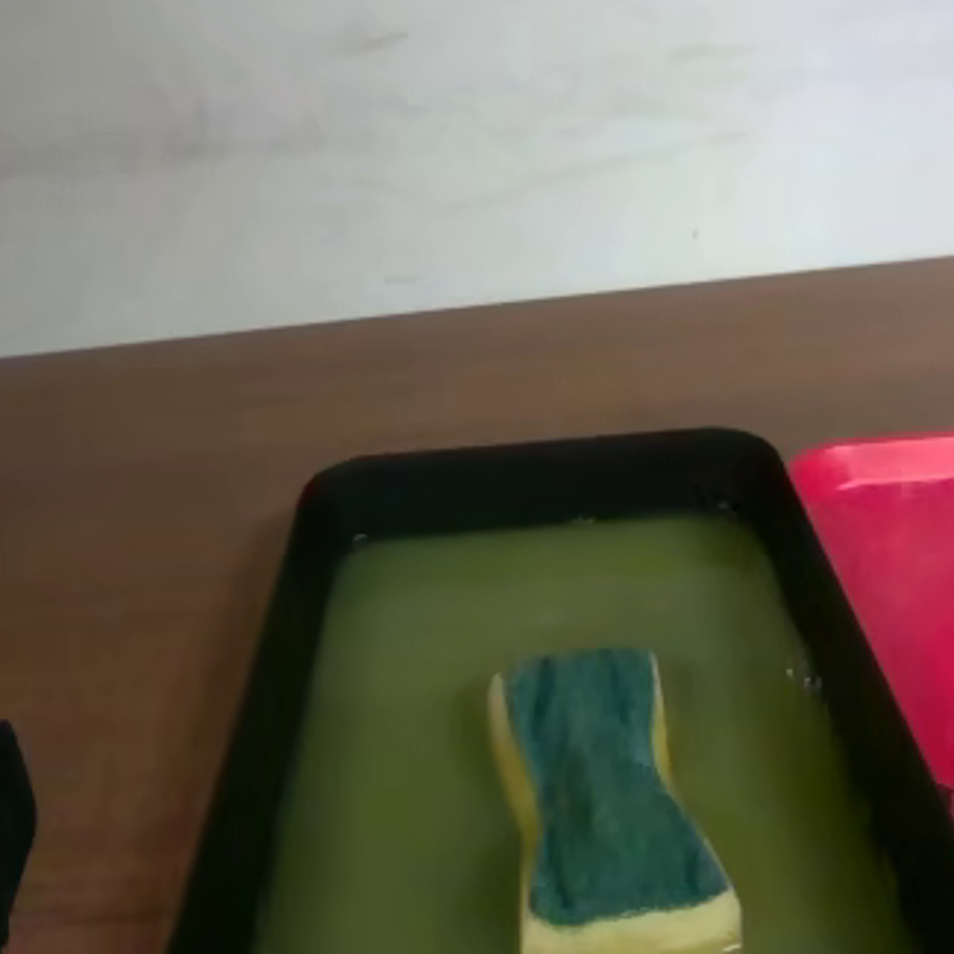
(1) In which direction and by how much should the end effector translate sideways to align with the sponge at (x=629, y=893)?
Solution: 3.0 cm right
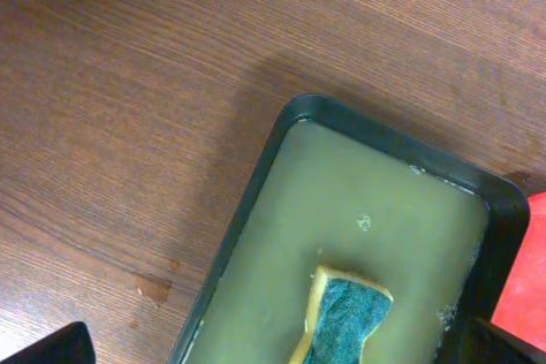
(2) In which direction and by how much should the end effector translate sideways to align with the sponge at (x=349, y=306)?
Solution: 4.8 cm right
